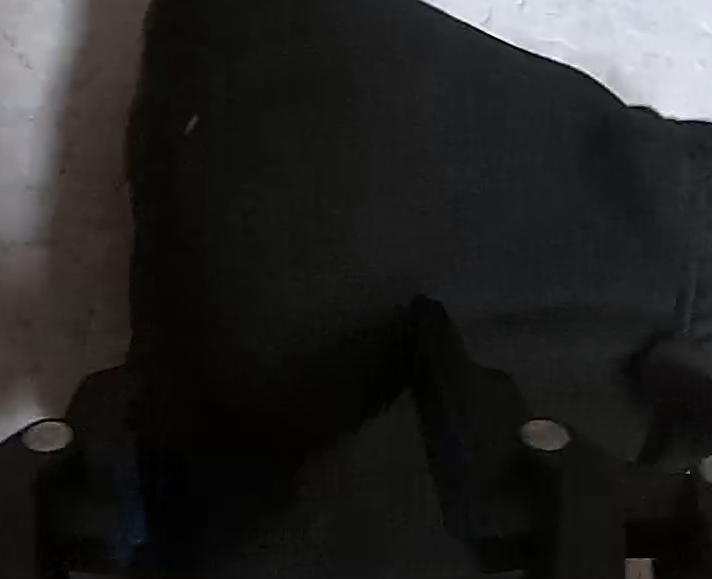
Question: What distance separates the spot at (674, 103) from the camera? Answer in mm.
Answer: About 257 mm from the camera.

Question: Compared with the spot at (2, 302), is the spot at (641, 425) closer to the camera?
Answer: no

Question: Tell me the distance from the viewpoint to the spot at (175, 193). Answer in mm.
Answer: Roughly 99 mm from the viewpoint.

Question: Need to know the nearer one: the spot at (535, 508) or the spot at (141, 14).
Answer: The spot at (535, 508), I think.

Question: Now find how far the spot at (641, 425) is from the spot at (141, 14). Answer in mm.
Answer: Roughly 167 mm.

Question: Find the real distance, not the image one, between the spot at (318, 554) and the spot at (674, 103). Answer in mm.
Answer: About 255 mm apart.

